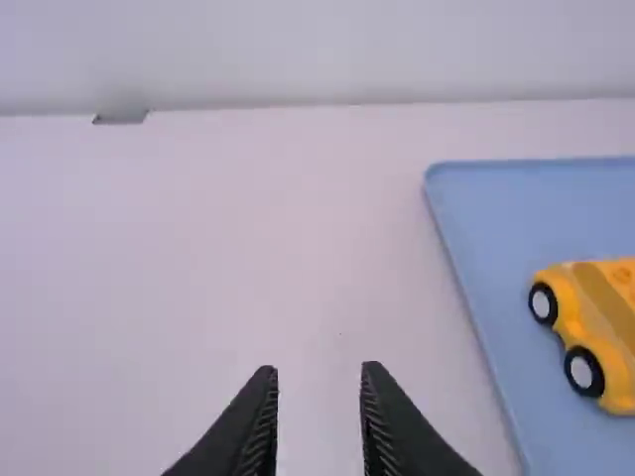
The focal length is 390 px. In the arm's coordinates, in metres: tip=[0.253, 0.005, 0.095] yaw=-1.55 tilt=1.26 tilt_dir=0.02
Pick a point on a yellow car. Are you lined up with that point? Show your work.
Yellow car: at (582, 299)
Going straight down, the gripper lands: below the picture
Gap right in the picture ≈ 0.154 m
Gap up in the picture ≈ 0.097 m
Picture right, in the arm's axes = (cos(yaw), sin(yaw)) = (cos(-1.55), sin(-1.55)) = (0.021, -1.000)
Picture up, in the arm's axes = (-sin(yaw), cos(yaw)) = (1.000, 0.021)
Move = gap right × picture right + gap up × picture up = 0.154 × (0.021, -1.000) + 0.097 × (1.000, 0.021) = (0.100, -0.152) m
New position = tip + move = (0.253, 0.005) + (0.100, -0.152) = (0.353, -0.147) m
Distance to move = √(0.100² + (-0.152)²) = 0.182 m
Lined up (within 0.02 m)? 0.182 ≥ 0.02, so no
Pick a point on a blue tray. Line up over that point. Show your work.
Blue tray: at (517, 217)
Going straight down, the gripper lands: below the picture
Gap right in the picture ≈ 0.170 m
Gap up in the picture ≈ 0.215 m
Picture right, in the arm's axes = (cos(yaw), sin(yaw)) = (cos(-1.55), sin(-1.55)) = (0.021, -1.000)
Picture up, in the arm's axes = (-sin(yaw), cos(yaw)) = (1.000, 0.021)
Move = gap right × picture right + gap up × picture up = 0.170 × (0.021, -1.000) + 0.215 × (1.000, 0.021) = (0.219, -0.165) m
New position = tip + move = (0.253, 0.005) + (0.219, -0.165) = (0.472, -0.160) m
Distance to move = √(0.219² + (-0.165)²) = 0.274 m
Lined up before moving (within 0.02 m)? 0.274 ≥ 0.02, so no
